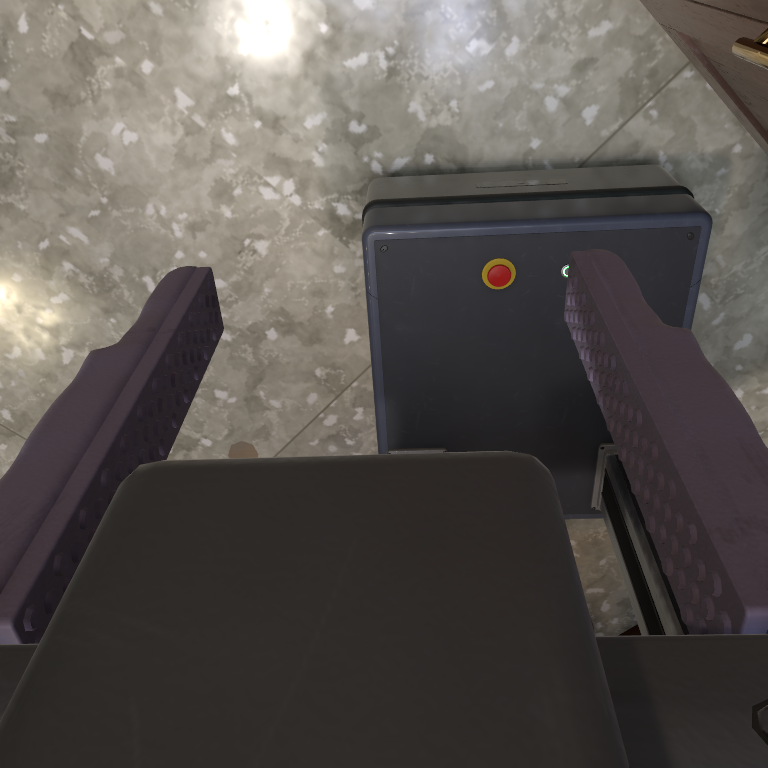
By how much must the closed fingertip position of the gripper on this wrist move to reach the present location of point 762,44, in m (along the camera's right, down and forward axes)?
(0.235, -0.190, 0.279)

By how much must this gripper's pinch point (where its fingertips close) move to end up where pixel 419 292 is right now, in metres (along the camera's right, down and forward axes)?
(0.050, -0.111, 0.868)

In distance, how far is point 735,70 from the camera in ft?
2.661

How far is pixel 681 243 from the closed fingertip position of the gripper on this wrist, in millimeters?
929

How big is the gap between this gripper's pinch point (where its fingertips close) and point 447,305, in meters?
0.888

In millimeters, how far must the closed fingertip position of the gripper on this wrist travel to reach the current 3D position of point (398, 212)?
892

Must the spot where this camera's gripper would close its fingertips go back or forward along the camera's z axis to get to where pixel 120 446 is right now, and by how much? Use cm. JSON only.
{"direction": "back", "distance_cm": 5.5}

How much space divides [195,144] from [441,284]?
1.624ft

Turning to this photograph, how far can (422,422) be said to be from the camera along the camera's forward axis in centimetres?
116.2

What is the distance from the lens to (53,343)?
1.403 meters

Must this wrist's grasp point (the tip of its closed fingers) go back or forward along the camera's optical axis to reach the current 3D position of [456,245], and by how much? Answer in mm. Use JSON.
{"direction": "forward", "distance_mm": 827}

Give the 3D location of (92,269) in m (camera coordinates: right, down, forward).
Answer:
(-0.535, -0.210, 1.314)

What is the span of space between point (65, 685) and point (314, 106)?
3.956ft

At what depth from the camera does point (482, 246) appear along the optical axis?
3.262 feet

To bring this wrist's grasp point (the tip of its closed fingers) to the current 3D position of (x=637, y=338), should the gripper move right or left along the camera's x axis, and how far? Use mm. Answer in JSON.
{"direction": "right", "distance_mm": 43}

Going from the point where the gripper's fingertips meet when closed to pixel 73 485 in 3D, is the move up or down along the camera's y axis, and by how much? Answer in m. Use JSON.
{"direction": "down", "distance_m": 0.036}

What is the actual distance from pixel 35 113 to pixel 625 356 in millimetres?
1284

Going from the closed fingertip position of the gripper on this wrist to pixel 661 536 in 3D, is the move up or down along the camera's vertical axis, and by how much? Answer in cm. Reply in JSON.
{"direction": "down", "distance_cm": 4.3}

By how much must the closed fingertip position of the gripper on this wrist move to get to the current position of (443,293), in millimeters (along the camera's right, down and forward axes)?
(85, -109, 868)

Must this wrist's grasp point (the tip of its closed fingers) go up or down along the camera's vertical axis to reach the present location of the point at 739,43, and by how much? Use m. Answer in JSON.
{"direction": "up", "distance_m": 0.201}
